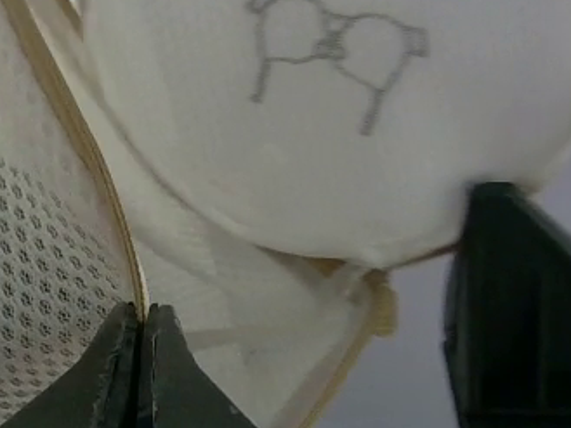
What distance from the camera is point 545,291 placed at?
0.229 m

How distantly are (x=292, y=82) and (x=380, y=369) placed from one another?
0.617 metres

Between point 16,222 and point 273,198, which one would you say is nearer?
point 16,222

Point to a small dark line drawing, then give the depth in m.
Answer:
[334, 58], 0.202 m

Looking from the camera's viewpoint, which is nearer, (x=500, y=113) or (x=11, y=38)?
(x=11, y=38)

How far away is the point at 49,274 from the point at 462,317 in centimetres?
14.6

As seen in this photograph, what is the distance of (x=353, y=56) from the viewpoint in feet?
0.661

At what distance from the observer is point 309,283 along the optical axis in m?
0.218

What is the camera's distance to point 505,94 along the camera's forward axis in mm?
208

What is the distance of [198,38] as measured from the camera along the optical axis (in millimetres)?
195

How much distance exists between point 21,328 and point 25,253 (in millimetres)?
18

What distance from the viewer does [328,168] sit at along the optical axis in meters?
0.215

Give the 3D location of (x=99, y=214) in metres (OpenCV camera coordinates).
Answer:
(-0.043, 0.000, 0.152)

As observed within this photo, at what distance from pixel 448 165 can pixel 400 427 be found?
0.645m

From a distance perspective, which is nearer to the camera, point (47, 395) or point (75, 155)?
point (47, 395)

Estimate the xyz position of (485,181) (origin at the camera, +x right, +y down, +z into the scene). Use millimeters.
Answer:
(61, -10, 221)

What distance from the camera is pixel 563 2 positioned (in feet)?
0.634

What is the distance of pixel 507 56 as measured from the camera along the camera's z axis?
0.665ft
